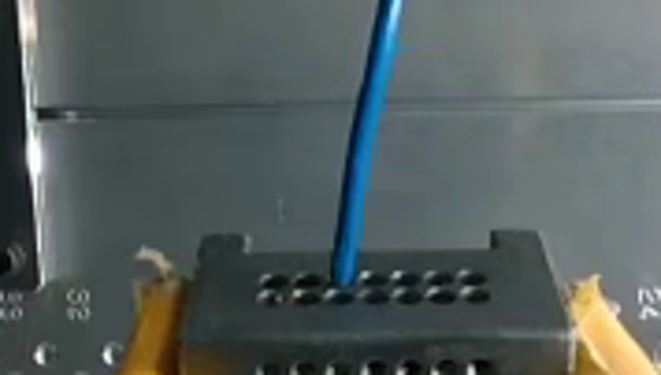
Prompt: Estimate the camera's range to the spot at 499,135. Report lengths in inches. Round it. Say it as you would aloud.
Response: Twelve inches.

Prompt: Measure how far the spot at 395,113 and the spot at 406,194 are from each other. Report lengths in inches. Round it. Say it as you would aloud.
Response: One inch.

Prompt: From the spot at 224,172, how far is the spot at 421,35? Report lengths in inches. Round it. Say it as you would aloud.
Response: Three inches.

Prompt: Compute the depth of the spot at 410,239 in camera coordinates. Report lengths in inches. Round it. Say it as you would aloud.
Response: Twelve inches.

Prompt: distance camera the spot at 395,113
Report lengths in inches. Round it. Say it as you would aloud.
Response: Twelve inches.

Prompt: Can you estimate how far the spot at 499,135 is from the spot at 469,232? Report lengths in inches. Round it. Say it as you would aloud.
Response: One inch.

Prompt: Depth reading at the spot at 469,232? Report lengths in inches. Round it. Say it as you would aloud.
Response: Twelve inches.

